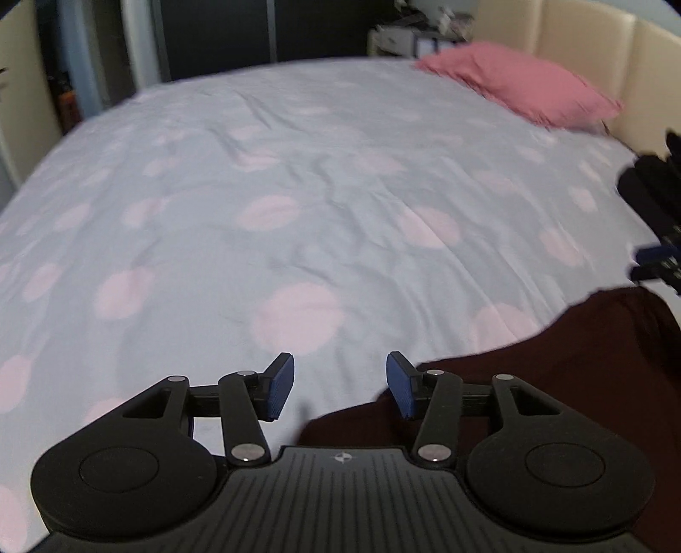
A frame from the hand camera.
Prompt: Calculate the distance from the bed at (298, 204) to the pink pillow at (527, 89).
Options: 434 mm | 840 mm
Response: 840 mm

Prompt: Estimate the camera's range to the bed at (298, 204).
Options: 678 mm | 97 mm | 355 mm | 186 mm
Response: 355 mm

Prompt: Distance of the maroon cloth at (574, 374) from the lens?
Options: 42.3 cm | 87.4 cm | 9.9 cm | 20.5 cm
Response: 20.5 cm

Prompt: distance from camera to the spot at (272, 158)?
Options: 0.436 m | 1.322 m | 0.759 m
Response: 0.436 m

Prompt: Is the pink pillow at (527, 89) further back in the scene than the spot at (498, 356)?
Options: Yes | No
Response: Yes

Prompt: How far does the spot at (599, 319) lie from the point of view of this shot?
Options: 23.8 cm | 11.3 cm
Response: 23.8 cm

